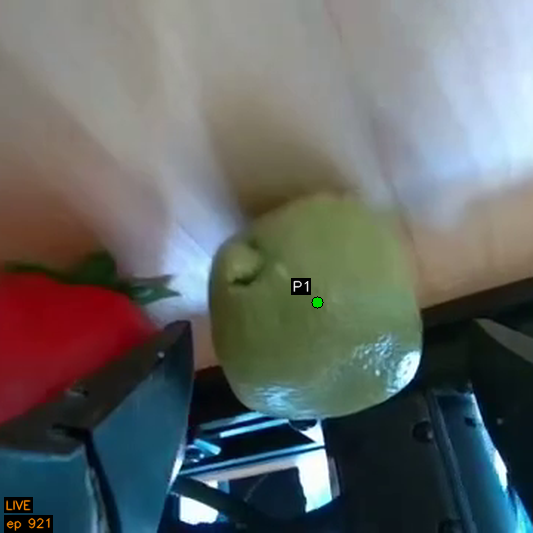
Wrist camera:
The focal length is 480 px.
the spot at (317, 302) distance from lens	9 centimeters
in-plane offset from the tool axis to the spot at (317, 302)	0 centimeters to the left / 2 centimeters up
